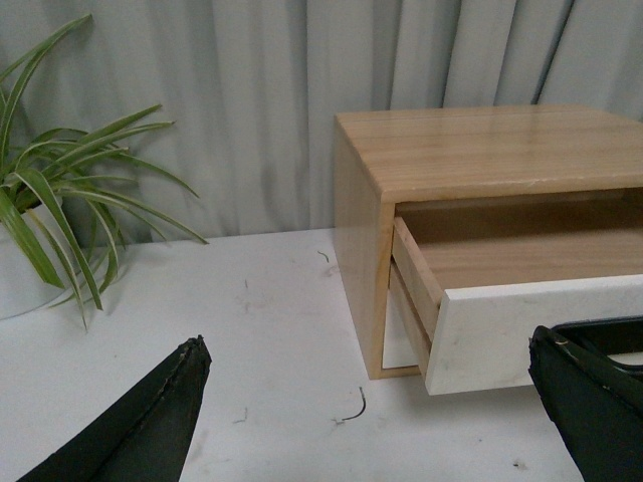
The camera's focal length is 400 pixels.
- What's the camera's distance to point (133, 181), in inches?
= 23
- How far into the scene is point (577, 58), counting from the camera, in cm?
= 55
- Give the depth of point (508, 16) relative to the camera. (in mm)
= 515
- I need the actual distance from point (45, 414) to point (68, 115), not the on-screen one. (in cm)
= 37
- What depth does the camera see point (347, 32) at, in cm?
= 51
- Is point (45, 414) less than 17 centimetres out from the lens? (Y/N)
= N
